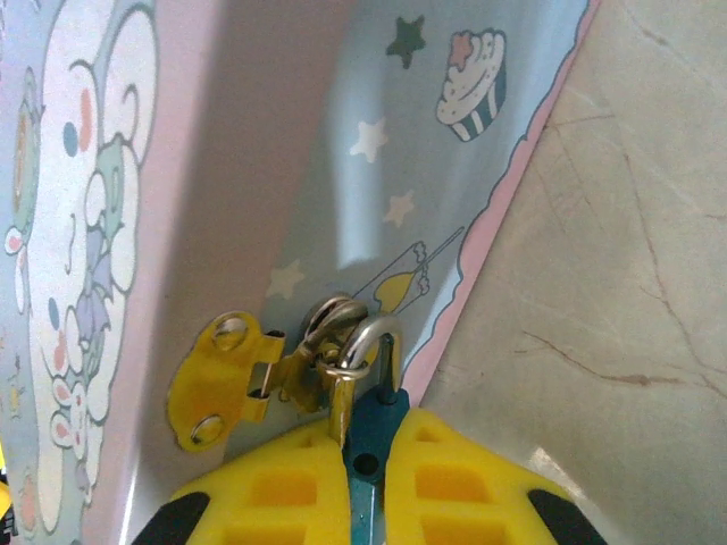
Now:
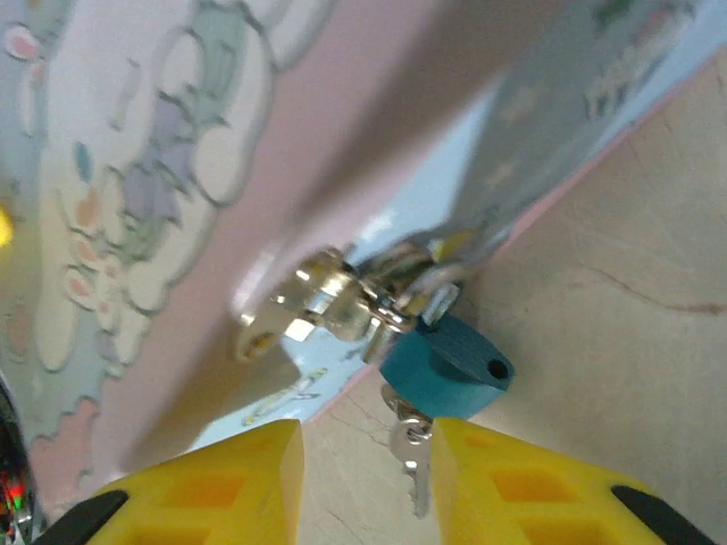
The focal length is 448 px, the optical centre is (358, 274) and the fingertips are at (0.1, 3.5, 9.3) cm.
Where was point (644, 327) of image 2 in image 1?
[584, 395]
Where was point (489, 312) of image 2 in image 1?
[451, 376]
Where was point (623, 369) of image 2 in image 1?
[568, 436]
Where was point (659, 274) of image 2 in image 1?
[591, 343]
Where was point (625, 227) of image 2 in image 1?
[557, 296]
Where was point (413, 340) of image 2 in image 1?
[373, 409]
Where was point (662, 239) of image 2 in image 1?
[591, 309]
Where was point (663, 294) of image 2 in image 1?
[597, 364]
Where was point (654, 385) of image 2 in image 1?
[597, 456]
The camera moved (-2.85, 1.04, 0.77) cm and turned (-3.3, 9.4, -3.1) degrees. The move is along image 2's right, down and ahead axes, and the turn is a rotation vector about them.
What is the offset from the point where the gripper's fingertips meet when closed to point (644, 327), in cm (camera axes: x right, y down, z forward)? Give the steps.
Same point in image 1: (584, 395)
Lens distortion: small
Without the rotation = (584, 395) rotated by (3.3, -9.4, 3.1) degrees = (490, 370)
Parallax in x = 490 - 644 = -154 px
Pixels from centre = 490 - 358 = 132 px
Depth = (focal length * move right - pixels from centre * move ahead) / parallax = (448 * (-2.85) - 132 * 0.77) / (-154) = (-1276.8 - 101.64) / (-154) = -1378.44 / (-154) = 9.0 cm
Right of the camera = (x - centre x) * depth / focal length = (644 - 358) * 9.0 / 448 = 5.7 cm
Down from the camera = (y - centre y) * depth / focal length = (327 - 274) * 9.0 / 448 = 1.1 cm
Offset = (right, down, depth) - fingertips = (5.7, 1.1, 9.0) - (0.1, 3.5, 9.3) = (5.6, -2.4, -0.3) cm
Would the fingertips close on that exact spot? no
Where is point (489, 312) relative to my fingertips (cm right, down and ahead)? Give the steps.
Same point in image 1: (451, 376)
Lens distortion: small
Without the rotation = (451, 376) rotated by (3.3, -9.4, 3.1) degrees = (371, 350)
Parallax in x = 371 - 489 = -118 px
Pixels from centre = 371 - 358 = 13 px
Depth = (focal length * move right - pixels from centre * move ahead) / parallax = (448 * (-2.85) - 13 * 0.77) / (-118) = (-1276.8 - 10.01) / (-118) = -1286.81 / (-118) = 10.9 cm
Right of the camera = (x - centre x) * depth / focal length = (489 - 358) * 10.9 / 448 = 3.2 cm
Down from the camera = (y - centre y) * depth / focal length = (312 - 274) * 10.9 / 448 = 0.9 cm
Offset = (right, down, depth) - fingertips = (3.2, 0.9, 10.9) - (0.1, 3.5, 9.3) = (3.1, -2.6, 1.6) cm
Would the fingertips close on that exact spot? no
